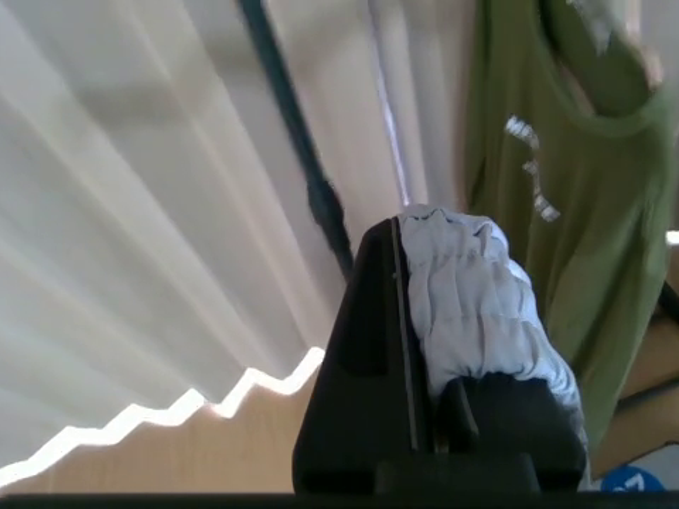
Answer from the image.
depth at the surface at (79, 396) (millimetres) ... 1037
sensor-to-surface at (217, 451) distance (millimetres) ... 1201
shallower of the surface at (672, 358) and the surface at (20, 166) ... surface at (20, 166)
